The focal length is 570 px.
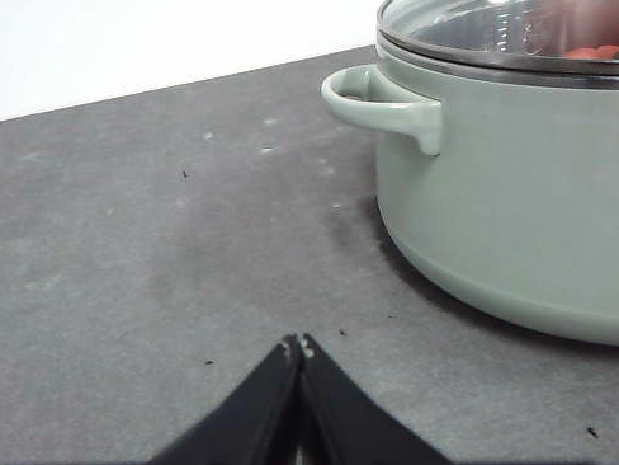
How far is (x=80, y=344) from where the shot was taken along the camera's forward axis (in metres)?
0.335

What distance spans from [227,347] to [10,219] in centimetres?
27.9

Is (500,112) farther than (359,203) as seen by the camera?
No

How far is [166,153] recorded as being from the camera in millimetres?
568

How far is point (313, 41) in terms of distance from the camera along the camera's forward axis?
80.4cm

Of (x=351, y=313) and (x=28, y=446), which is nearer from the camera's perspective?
(x=28, y=446)

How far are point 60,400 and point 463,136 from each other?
240 mm

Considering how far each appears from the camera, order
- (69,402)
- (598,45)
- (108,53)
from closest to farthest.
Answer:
(69,402), (598,45), (108,53)

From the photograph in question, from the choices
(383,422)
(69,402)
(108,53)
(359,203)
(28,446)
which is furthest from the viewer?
(108,53)

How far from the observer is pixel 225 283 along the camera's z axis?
0.369 meters

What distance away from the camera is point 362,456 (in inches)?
3.14

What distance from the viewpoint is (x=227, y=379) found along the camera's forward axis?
0.976 ft

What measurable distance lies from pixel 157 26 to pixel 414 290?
0.552 m

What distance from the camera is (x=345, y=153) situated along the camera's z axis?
0.514m

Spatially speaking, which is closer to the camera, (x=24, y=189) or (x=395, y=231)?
(x=395, y=231)

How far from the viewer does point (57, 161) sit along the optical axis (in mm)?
585

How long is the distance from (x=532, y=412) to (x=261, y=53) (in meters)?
0.646

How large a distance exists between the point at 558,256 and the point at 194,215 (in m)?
0.287

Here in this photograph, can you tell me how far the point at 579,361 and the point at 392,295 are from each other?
10.2 centimetres

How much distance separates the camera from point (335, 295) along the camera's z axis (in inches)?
13.56

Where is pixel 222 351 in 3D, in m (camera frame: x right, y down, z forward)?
(-0.048, 0.065, 0.316)

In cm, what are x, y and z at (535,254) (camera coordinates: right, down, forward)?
(9.6, 0.9, 24.6)

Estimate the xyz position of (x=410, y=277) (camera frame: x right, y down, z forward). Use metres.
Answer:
(0.061, 0.027, 0.349)
